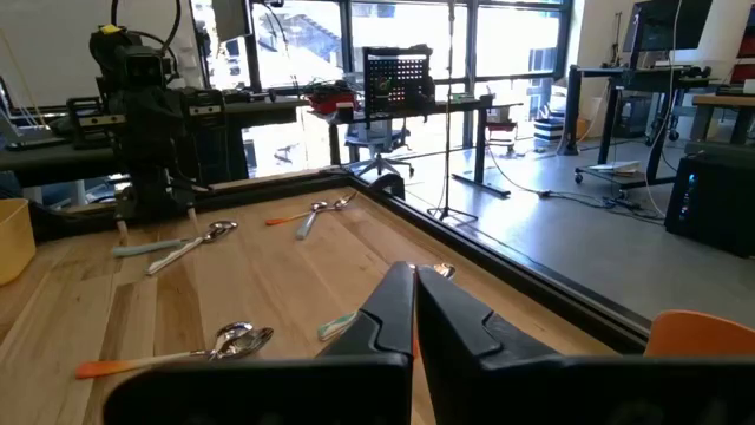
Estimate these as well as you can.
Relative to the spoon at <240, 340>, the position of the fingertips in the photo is higher.
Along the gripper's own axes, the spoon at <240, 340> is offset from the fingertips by 5.8 inches to the left, 7.2 inches down and 7.8 inches forward.
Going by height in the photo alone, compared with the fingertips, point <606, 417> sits lower.
